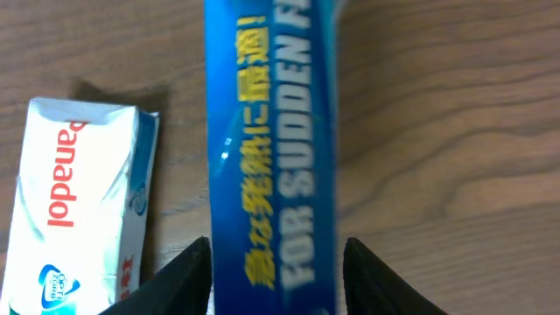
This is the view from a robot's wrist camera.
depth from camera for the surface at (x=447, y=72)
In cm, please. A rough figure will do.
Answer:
The depth is 15 cm.
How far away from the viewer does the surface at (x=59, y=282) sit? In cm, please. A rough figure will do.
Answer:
12 cm from the camera.
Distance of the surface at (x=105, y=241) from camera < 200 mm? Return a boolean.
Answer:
True
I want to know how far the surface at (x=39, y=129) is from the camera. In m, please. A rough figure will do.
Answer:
Maybe 0.12 m.
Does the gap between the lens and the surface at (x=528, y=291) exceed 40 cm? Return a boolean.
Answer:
False
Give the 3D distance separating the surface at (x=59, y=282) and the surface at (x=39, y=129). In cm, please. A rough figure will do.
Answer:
~7 cm
